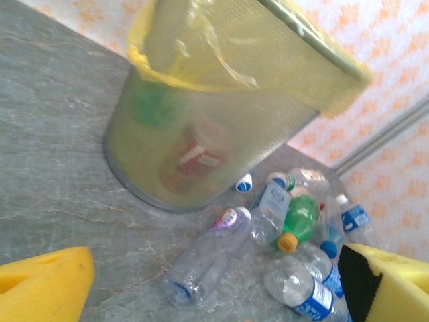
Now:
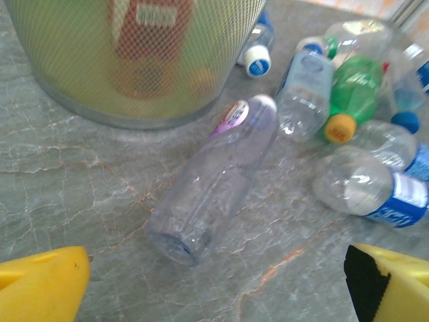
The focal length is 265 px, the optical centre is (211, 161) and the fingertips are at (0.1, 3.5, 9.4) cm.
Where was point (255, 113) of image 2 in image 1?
[239, 220]
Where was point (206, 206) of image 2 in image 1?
[206, 272]
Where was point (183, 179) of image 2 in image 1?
[194, 252]
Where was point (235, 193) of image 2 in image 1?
[222, 269]
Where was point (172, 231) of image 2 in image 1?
[186, 283]
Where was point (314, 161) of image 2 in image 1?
[266, 260]
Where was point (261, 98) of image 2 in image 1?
[244, 211]
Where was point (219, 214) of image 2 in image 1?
[211, 280]
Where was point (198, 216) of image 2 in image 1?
[201, 277]
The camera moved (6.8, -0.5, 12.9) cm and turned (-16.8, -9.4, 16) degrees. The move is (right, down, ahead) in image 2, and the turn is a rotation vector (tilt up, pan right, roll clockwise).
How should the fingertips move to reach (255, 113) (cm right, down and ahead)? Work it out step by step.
Same point in image 1: (239, 220)
Lens distortion: small
Without the rotation = (239, 220) rotated by (16.8, 9.4, -16) degrees = (288, 126)
Shift in x = 288 - 255 = 33 px
Pixels from centre = 288 - 211 = 77 px
Depth = (focal length · move right - pixels from centre · move ahead) / shift = (265 · 6.8 - 77 · 12.9) / 33 = (1802 - 993.3) / 33 = 808.7 / 33 = 24.5 cm
Right of the camera = (x - centre x) · depth / focal length = (255 - 211) · 24.5 / 265 = 4.1 cm
Down from the camera = (y - centre y) · depth / focal length = (113 - 161) · 24.5 / 265 = -4.4 cm
Offset = (right, down, depth) - fingertips = (4.1, -4.4, 24.5) - (0.1, 3.5, 9.4) = (4.0, -7.9, 15.1) cm
Is that point where the fingertips would close? no
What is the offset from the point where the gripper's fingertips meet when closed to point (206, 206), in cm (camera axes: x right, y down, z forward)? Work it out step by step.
Same point in image 1: (206, 272)
Lens distortion: small
Without the rotation = (206, 272) rotated by (16.8, 9.4, -16) degrees = (267, 182)
Shift in x = 267 - 206 = 61 px
Pixels from centre = 267 - 211 = 56 px
Depth = (focal length · move right - pixels from centre · move ahead) / shift = (265 · 6.8 - 56 · 12.9) / 61 = (1802 - 722.4) / 61 = 1079.6 / 61 = 17.7 cm
Right of the camera = (x - centre x) · depth / focal length = (206 - 211) · 17.7 / 265 = -0.3 cm
Down from the camera = (y - centre y) · depth / focal length = (206 - 161) · 17.7 / 265 = 3.0 cm
Offset = (right, down, depth) - fingertips = (-0.3, 3.0, 17.7) - (0.1, 3.5, 9.4) = (-0.4, -0.5, 8.3) cm
Is that point where the fingertips would close? no
